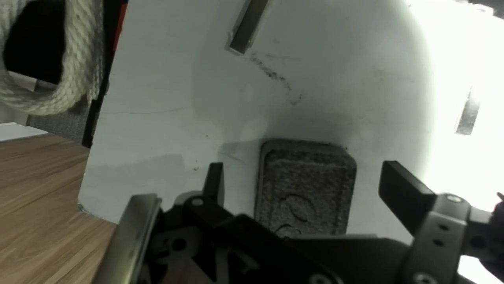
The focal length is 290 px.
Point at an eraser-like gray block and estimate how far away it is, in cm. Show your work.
Pixel: (308, 169)
Endpoints: (258, 185), (352, 195)
Size in the image = √((352 - 258)² + (195 - 185)²) = 95 px
Physical size ≈ 5.3 cm
Depth = focal length × physical size / size in the image = 290 × 5.3 / 95 = 16.2 cm
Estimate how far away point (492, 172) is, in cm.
17.7
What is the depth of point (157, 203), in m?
0.11
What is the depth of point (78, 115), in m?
1.12
